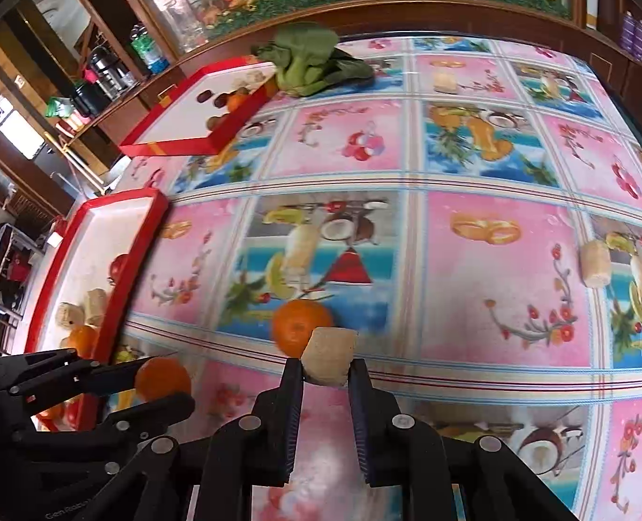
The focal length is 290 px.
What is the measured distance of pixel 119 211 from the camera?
0.33 m

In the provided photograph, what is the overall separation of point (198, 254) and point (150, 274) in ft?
0.21

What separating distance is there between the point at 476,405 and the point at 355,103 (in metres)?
0.32

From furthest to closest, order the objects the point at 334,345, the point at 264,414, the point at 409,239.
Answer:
the point at 409,239
the point at 334,345
the point at 264,414

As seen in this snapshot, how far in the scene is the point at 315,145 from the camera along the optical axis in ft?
0.91

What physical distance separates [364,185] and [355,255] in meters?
0.07

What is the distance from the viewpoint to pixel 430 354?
0.508ft

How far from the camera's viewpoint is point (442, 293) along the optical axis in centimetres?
17.1

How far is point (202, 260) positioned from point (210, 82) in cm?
45.5

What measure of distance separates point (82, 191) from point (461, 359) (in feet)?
8.58

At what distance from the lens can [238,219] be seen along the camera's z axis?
10.00 inches

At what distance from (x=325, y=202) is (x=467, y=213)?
0.11 m

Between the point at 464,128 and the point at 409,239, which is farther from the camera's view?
the point at 464,128

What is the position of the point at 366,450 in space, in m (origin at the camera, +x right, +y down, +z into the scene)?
(0.013, 0.052, 0.067)

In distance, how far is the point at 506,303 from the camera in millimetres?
155

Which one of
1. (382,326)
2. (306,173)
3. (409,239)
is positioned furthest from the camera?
(306,173)

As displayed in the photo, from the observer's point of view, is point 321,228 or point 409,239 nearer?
point 409,239

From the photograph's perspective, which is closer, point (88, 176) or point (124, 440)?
point (124, 440)

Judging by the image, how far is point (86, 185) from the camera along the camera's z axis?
1666 mm

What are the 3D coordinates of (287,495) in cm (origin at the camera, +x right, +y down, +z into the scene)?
(-2.1, 14.0, 13.1)

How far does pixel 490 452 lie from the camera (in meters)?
0.06

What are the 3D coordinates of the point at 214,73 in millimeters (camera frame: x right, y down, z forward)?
(-223, -407, 497)

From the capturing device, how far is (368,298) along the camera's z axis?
18.3cm
